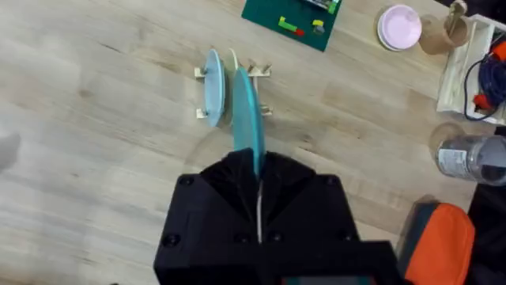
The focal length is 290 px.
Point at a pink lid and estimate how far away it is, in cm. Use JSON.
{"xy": [399, 25], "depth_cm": 53.7}
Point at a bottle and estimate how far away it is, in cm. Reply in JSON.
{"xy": [473, 158], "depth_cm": 49.5}
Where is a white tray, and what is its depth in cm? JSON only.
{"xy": [463, 67], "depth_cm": 54.9}
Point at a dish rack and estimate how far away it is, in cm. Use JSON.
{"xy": [254, 73], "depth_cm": 49.2}
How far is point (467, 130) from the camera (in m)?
0.583
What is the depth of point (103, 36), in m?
0.464
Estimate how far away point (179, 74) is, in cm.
48.5
